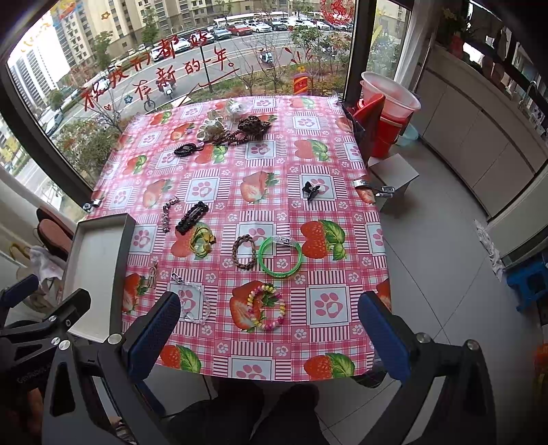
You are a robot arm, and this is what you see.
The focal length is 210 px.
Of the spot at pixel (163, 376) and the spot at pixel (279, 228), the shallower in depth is the spot at pixel (279, 228).
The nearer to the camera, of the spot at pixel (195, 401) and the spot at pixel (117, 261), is the spot at pixel (117, 261).
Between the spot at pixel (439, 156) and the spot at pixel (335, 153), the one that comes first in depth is the spot at pixel (335, 153).
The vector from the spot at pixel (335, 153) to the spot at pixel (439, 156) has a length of 152.9 cm.
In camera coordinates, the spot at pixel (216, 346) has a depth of 31.3 cm.
